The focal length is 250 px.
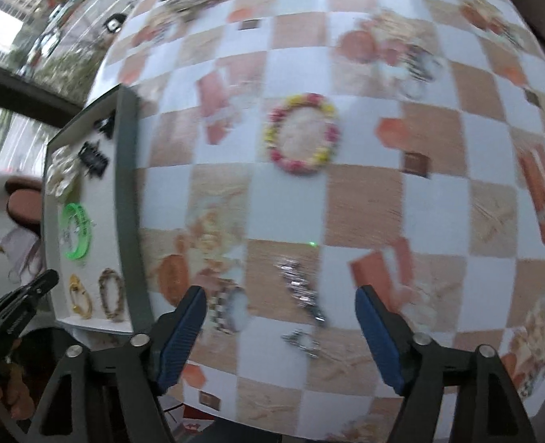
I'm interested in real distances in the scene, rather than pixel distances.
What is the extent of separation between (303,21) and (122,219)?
0.975 ft

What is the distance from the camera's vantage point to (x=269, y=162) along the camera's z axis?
0.697 ft

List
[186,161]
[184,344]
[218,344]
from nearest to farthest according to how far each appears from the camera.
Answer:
[184,344], [218,344], [186,161]

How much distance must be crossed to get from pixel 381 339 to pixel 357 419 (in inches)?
6.78

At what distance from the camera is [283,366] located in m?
0.194

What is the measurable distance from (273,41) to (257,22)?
0.162 ft

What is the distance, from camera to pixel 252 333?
0.205m

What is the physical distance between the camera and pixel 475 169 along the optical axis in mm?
161

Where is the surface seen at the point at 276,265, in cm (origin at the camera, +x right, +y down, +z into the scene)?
(0.3, 3.7, 20.4)

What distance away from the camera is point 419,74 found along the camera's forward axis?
0.179 metres

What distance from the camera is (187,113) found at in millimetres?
243

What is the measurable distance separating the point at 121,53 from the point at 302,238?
432 millimetres

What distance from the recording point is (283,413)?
18.8cm

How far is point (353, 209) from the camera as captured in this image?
0.626ft

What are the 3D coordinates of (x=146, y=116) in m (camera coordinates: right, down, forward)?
(-0.157, -0.130, 0.260)

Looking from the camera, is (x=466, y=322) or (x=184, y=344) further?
(x=466, y=322)

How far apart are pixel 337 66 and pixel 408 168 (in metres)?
0.121

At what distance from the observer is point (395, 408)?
160mm

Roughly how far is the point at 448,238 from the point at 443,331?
0.265ft

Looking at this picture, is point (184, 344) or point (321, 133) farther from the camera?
point (321, 133)

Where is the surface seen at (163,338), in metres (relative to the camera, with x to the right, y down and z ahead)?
(-0.038, 0.040, 0.073)

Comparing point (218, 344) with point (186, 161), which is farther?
point (186, 161)

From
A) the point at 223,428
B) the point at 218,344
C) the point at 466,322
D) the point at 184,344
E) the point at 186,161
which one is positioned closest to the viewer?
the point at 184,344
